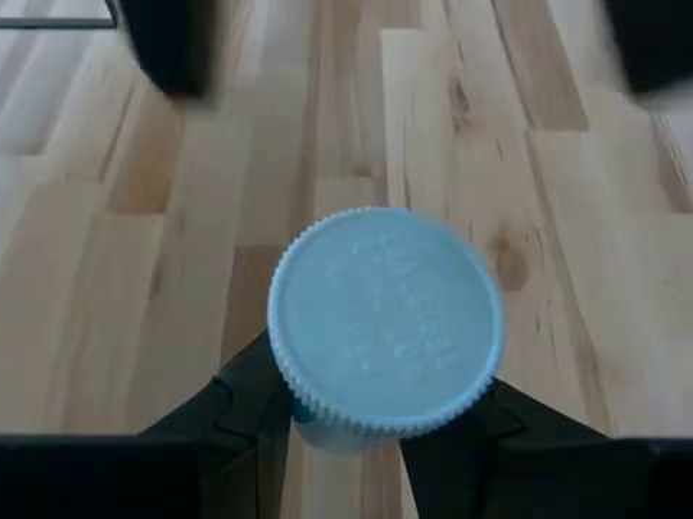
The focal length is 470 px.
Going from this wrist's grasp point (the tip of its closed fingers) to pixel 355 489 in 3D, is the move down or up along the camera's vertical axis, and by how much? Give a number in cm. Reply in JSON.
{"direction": "down", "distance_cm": 8.1}

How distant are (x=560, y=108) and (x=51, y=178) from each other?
333mm

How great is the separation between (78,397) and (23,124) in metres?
0.200

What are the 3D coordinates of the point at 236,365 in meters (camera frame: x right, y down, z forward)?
(-0.019, 0.018, 0.078)

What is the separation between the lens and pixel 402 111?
316mm

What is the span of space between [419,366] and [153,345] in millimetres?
200

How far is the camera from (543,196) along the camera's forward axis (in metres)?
0.287

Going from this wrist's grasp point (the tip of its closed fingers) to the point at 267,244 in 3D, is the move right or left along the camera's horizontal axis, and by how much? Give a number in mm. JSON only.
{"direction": "left", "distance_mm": 45}

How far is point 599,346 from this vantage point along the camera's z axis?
24.3 centimetres

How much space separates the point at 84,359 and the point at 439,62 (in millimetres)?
299

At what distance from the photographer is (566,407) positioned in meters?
0.227

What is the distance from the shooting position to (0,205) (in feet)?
0.870

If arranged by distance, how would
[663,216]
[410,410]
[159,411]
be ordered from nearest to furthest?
[410,410] → [159,411] → [663,216]

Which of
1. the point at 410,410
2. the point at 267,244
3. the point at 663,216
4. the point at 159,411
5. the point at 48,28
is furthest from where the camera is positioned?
the point at 48,28

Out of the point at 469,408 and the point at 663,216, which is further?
the point at 663,216

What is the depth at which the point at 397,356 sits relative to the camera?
6.5 cm

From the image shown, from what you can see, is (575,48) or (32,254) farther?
(575,48)

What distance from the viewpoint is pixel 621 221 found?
0.281 m

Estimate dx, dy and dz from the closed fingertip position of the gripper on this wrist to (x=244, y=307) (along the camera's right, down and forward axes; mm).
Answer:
(-54, 5, 133)

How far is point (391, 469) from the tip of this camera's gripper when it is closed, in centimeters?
12.5

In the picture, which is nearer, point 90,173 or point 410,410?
point 410,410

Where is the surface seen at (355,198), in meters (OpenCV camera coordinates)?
(0.005, -0.036, 0.280)

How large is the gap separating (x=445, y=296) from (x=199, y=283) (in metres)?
0.202

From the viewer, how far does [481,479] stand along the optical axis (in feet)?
0.211

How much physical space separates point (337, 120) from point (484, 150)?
0.314 feet

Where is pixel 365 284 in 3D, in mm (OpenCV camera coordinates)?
(3, 4, 69)

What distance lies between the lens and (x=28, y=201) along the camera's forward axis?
0.268 m
